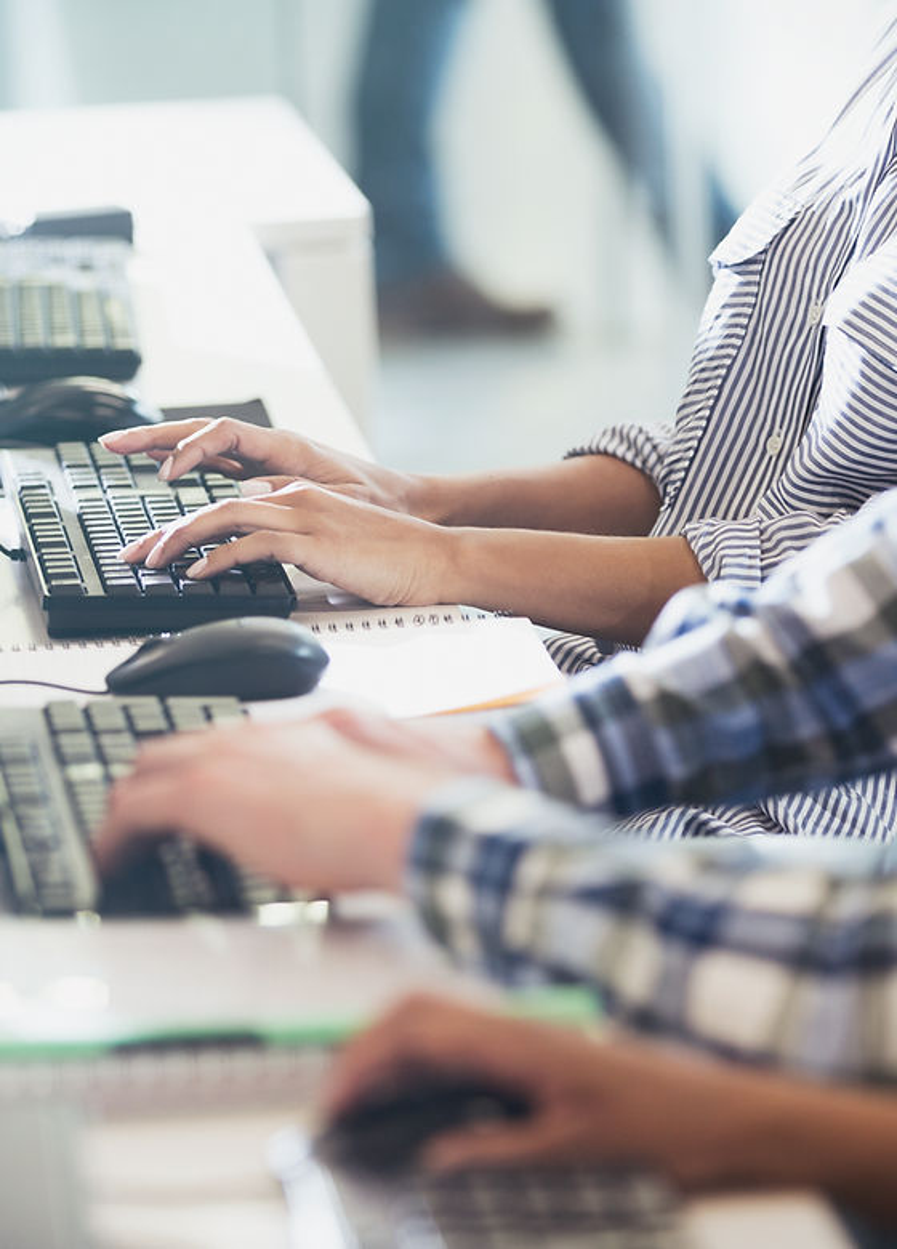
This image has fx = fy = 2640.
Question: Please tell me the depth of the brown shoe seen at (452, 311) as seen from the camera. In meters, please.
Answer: Roughly 3.809 meters from the viewpoint.

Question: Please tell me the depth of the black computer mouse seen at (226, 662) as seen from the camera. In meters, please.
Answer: Roughly 1.355 meters from the viewpoint.

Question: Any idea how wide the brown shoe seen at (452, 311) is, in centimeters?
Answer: Around 9.1 centimeters across.

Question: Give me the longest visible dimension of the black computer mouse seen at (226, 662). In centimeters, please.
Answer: My estimate is 11.3 centimeters.

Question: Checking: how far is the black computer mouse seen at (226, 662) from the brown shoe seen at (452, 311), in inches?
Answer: Somewhere around 98.5 inches.

